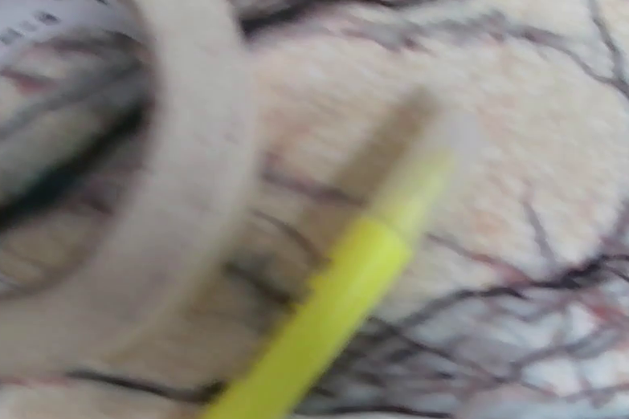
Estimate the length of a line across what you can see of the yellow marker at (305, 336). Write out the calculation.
Actual size ≈ 1.5 cm
Opposite edges: (283, 319), (334, 359)
Apparent size = √((334 − 283)² + (359 − 319)²) = 65 px
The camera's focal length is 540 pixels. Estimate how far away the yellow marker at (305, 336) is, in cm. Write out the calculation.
Distance from the camera = focal length × actual size ÷ apparent size = 540 × 1.5 ÷ 65 = 12.5 cm
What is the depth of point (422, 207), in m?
0.131
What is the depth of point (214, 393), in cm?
13.6
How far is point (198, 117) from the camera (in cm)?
10.1
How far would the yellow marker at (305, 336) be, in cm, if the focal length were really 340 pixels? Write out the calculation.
Distance from the camera = focal length × actual size ÷ apparent size = 340 × 1.5 ÷ 65 = 7.8 cm
